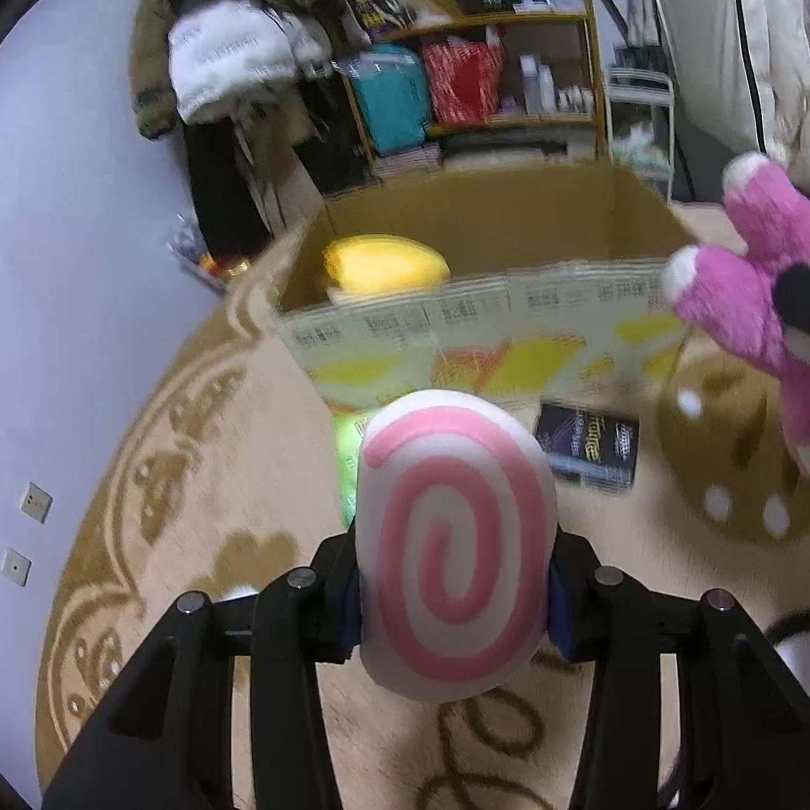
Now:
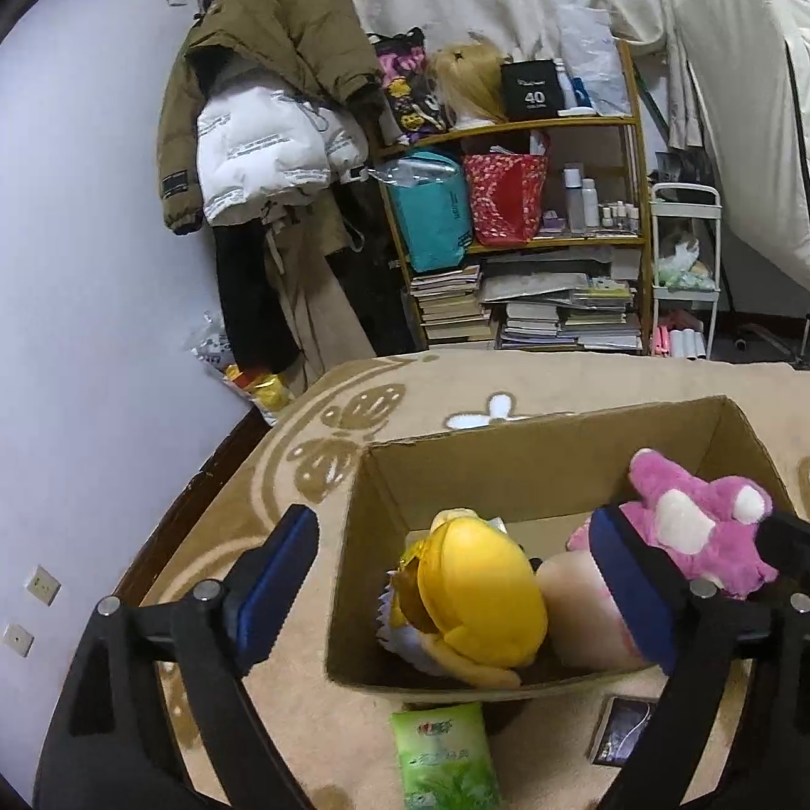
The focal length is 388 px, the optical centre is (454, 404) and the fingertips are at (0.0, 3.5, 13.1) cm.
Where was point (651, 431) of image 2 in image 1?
[562, 187]
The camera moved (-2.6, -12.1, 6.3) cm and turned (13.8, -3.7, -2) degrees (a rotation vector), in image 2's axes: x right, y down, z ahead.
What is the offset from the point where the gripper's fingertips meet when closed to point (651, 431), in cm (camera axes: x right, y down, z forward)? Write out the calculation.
In image 1: (562, 187)
Lens distortion: too large to triangulate
Depth: about 23.0 cm
Right of the camera: about 12.9 cm
Down from the camera: about 1.8 cm
Offset = (right, down, depth) - fingertips = (12.9, 1.8, 23.0) - (0.0, 3.5, 13.1) = (12.9, -1.7, 9.9) cm
Would the fingertips close on that exact spot? no
